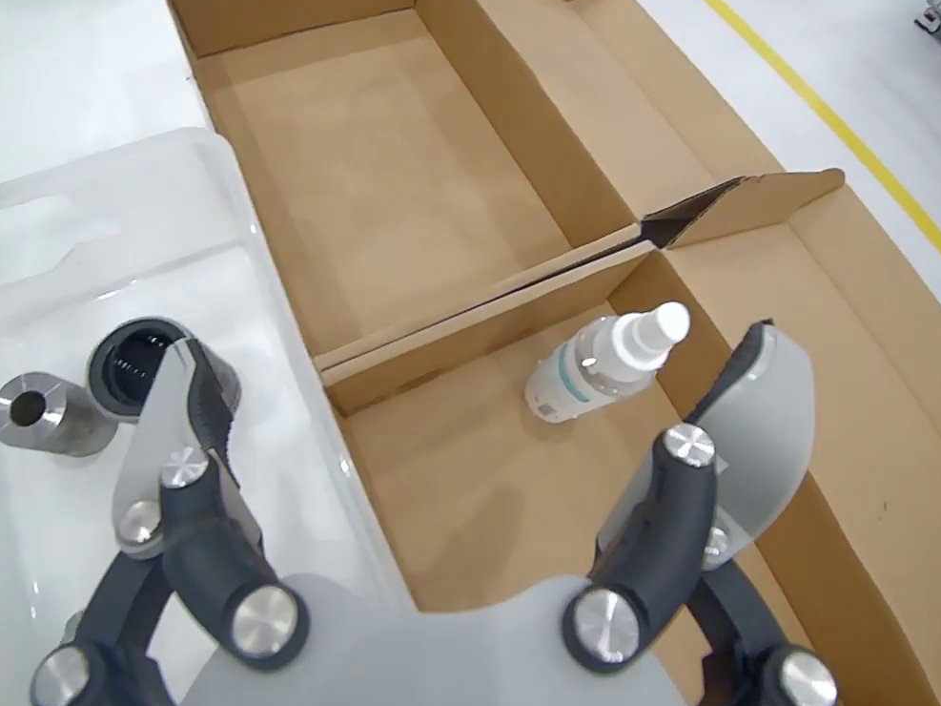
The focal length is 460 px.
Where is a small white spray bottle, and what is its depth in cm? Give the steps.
Pixel: (602, 367)
Edge pixels: (593, 320), (624, 398)
Span in the image = √((624 - 593)² + (398 - 320)²) = 84 px
Real span ≈ 3.9 cm
Depth = focal length × real span / span in the image = 460 × 3.9 / 84 = 21.4 cm
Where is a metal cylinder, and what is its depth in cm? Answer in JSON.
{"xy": [41, 419], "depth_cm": 21.8}
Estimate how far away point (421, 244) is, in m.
0.331
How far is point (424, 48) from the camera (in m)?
0.407
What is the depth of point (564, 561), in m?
0.266
